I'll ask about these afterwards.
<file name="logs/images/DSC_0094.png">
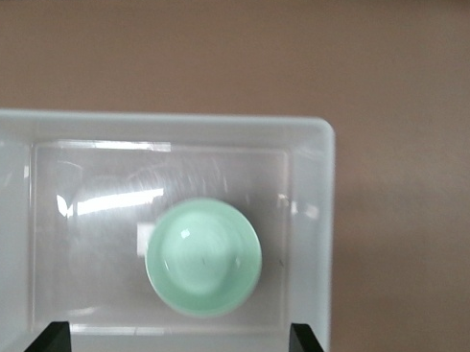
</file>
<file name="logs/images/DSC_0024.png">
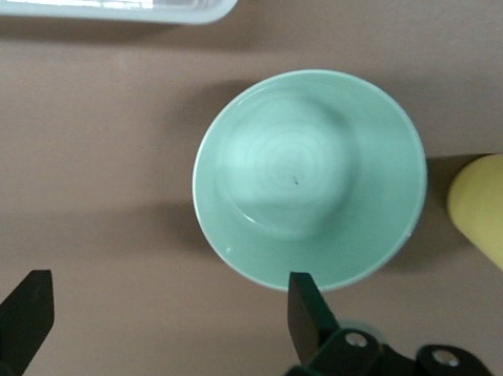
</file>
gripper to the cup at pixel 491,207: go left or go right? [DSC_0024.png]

right

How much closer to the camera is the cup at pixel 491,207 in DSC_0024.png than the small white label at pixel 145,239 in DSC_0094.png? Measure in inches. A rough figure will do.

8 in

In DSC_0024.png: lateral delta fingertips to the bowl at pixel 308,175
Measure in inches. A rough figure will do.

right by 3 in

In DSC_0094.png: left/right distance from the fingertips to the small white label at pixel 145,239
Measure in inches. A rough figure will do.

left by 2 in

